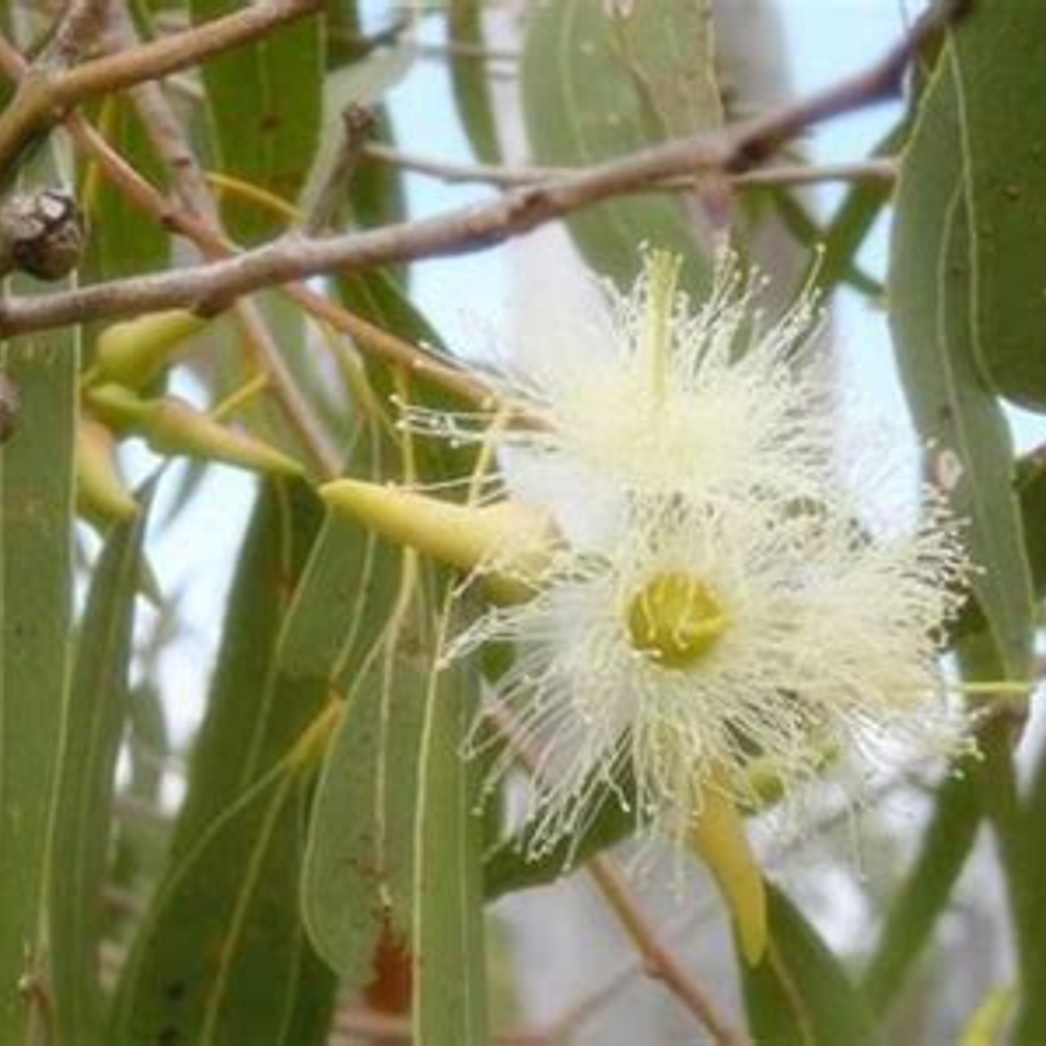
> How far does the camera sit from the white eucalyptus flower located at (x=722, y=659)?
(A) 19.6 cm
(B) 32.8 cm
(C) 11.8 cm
(B)
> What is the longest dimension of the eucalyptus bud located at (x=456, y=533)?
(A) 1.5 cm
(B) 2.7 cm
(A)
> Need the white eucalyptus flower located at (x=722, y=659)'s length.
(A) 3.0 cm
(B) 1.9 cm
(A)
